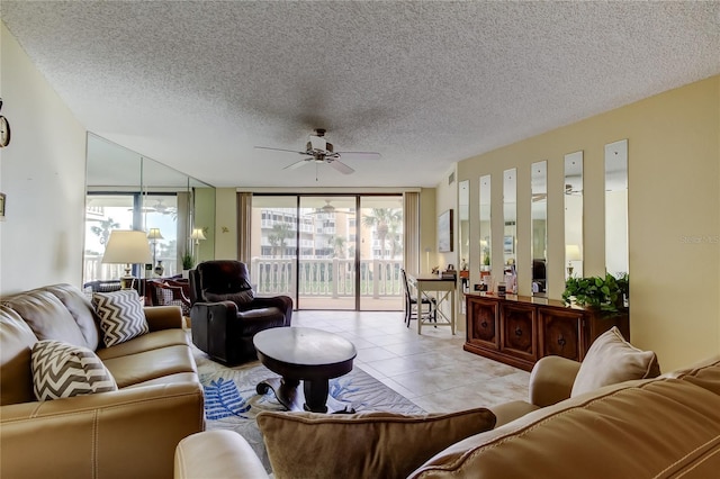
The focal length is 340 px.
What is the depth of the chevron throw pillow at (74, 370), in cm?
126.6
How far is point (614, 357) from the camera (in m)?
1.067
